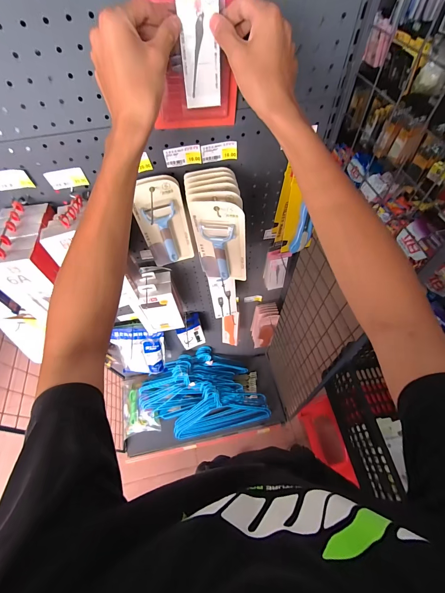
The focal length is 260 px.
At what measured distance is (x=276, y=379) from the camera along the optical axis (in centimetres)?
131.1

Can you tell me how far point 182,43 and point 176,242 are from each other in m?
0.320

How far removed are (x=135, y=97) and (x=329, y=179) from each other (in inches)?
8.18

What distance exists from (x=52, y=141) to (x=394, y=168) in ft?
6.836

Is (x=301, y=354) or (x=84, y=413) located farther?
(x=301, y=354)

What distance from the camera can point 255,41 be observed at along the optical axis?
0.859ft

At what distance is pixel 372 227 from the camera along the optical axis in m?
0.257

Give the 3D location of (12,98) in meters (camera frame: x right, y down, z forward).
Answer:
(-0.272, -0.257, 0.343)

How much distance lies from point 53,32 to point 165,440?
135.0 cm

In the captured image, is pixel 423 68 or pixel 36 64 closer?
pixel 36 64

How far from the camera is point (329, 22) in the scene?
0.334 m

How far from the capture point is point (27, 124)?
369 mm

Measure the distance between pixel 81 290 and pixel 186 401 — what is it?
1131 millimetres

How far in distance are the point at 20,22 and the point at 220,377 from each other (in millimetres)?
1235

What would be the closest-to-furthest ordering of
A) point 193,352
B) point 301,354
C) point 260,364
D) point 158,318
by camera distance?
1. point 158,318
2. point 301,354
3. point 193,352
4. point 260,364

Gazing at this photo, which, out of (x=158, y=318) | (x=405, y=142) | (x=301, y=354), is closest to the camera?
(x=158, y=318)

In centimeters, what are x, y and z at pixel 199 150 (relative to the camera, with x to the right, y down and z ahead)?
(-3.7, -24.1, 43.6)

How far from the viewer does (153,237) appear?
531 mm

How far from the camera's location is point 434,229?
1352 millimetres

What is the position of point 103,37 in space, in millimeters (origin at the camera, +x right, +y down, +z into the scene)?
(-110, -240, 245)

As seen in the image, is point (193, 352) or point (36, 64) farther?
point (193, 352)

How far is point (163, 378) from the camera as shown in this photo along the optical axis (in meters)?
1.224

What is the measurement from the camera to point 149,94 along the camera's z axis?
0.262 metres
